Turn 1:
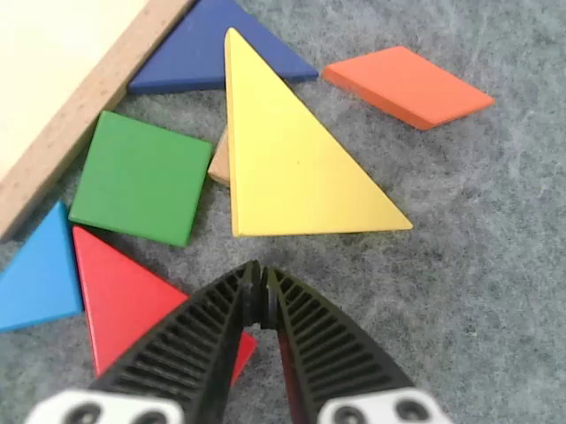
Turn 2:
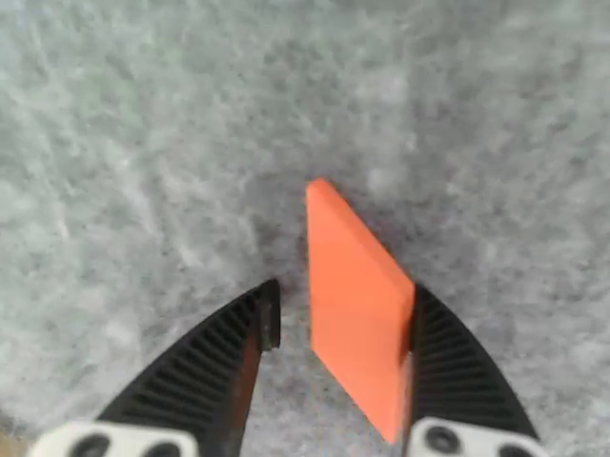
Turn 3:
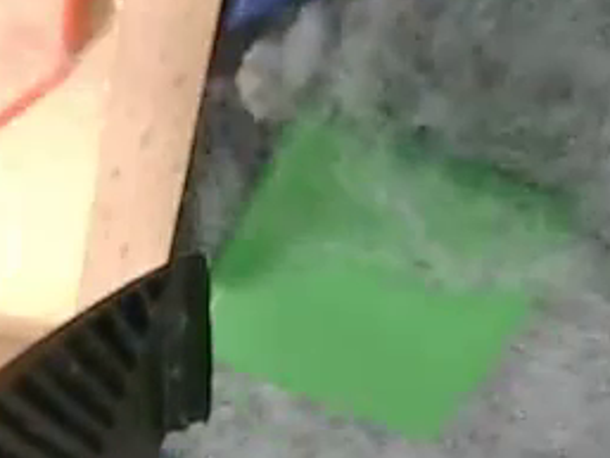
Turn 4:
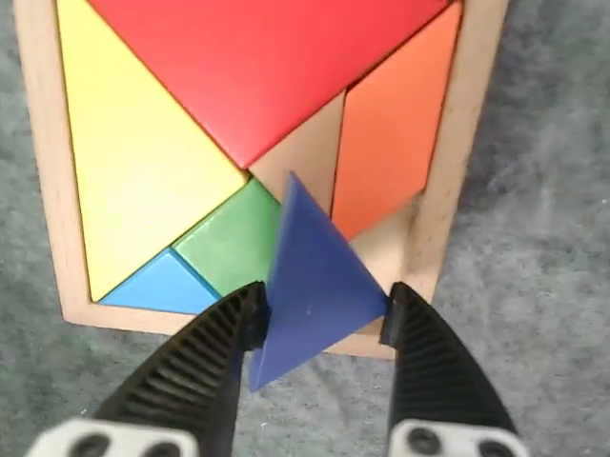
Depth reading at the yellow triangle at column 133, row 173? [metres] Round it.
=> 0.12 m
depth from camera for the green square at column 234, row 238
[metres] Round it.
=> 0.13 m
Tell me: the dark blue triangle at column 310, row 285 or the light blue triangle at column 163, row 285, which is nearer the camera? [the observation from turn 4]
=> The dark blue triangle
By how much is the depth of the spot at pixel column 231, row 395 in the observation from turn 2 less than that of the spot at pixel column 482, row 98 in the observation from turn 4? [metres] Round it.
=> 0.03 m
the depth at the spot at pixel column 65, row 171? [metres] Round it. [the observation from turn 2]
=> 0.10 m
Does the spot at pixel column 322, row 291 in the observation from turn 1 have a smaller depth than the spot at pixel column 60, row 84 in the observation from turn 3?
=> No
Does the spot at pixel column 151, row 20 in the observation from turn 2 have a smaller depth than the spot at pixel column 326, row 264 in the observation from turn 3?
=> Yes
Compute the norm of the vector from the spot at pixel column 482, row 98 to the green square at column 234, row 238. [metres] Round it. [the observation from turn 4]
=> 0.08 m
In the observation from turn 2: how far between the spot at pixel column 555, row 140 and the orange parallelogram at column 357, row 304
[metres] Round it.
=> 0.06 m
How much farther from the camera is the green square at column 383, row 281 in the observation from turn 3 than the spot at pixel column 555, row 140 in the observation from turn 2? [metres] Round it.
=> 0.03 m
